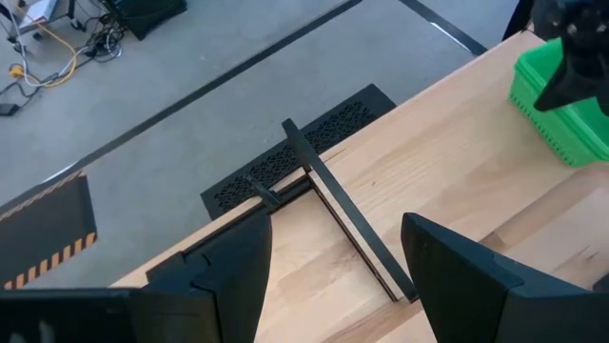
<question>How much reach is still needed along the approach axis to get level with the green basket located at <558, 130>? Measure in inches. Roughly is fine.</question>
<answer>11 inches</answer>
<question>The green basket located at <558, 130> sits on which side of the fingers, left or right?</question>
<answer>Right</answer>
